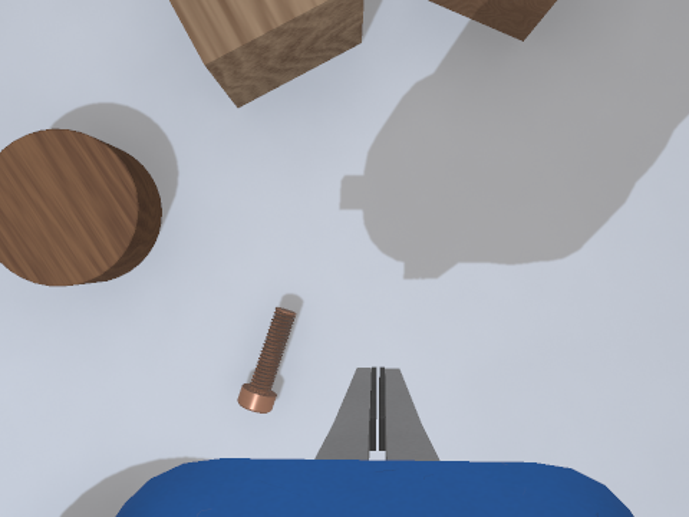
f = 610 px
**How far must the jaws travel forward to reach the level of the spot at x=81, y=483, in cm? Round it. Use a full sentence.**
Measured along the approach axis, the fingertips are short of the spot at x=81, y=483 by 4 centimetres.

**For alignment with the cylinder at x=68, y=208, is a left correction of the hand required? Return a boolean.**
true

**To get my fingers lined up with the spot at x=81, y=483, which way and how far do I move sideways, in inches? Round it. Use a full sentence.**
The lateral move that lines the hand up with the spot at x=81, y=483 is 4 inches left.

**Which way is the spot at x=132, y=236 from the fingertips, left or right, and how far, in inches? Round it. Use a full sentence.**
Centering the tool tip on the spot at x=132, y=236 calls for a sideways translation of 3 inches left.

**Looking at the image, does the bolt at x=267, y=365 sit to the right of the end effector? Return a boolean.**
false

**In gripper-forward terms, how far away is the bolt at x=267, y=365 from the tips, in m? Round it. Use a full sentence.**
The along-axis distance from the fingertips to the bolt at x=267, y=365 works out to 0.04 metres.

